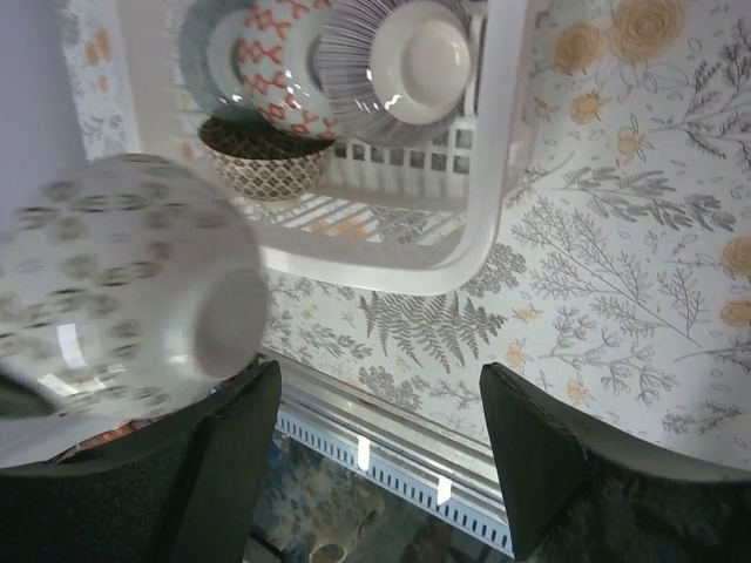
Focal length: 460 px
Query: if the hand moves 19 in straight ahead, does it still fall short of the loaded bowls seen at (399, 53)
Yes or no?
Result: No
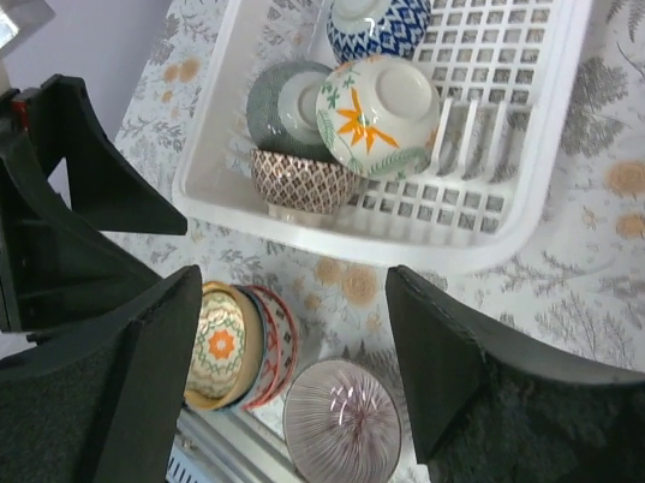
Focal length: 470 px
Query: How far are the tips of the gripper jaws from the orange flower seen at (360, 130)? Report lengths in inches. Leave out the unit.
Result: 10.6
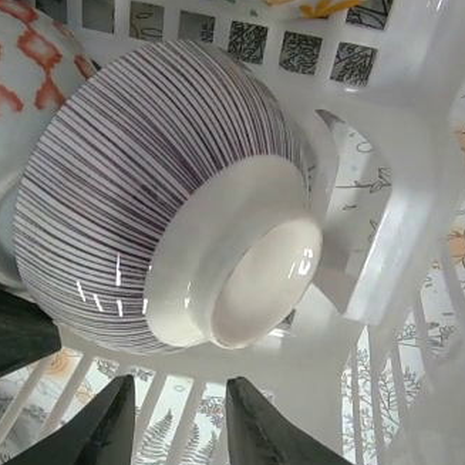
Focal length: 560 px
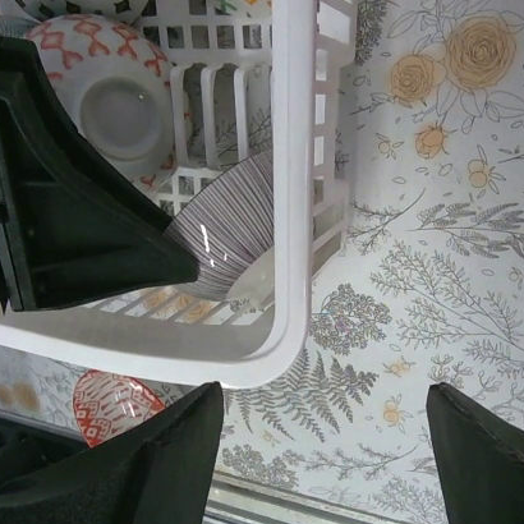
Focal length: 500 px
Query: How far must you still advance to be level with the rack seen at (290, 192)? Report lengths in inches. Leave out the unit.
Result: 3.5
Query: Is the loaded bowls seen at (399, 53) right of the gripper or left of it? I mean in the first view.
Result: right
